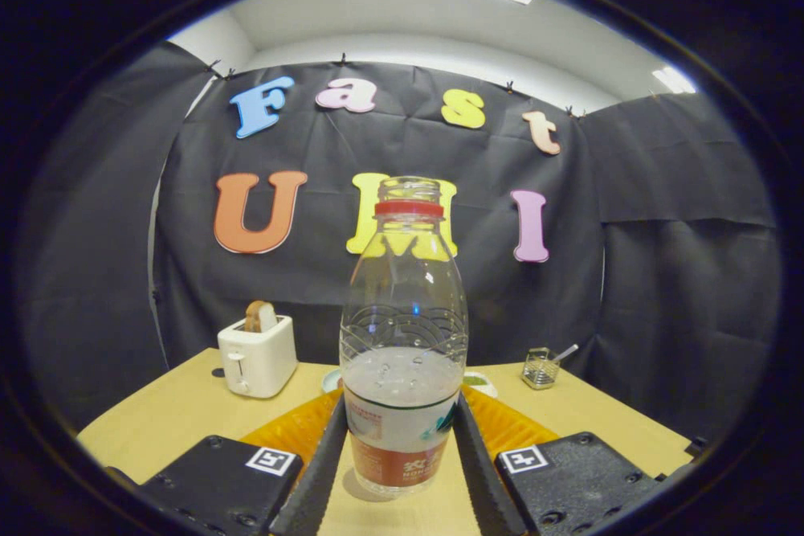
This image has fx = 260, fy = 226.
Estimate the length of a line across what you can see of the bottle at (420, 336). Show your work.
True size ≈ 5.6 cm
Opposite edges: (340, 336), (467, 336)
Size in pixels = 467 − 340 = 127 px
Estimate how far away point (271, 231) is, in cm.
69.1
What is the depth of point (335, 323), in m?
0.739
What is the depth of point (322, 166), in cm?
71.2
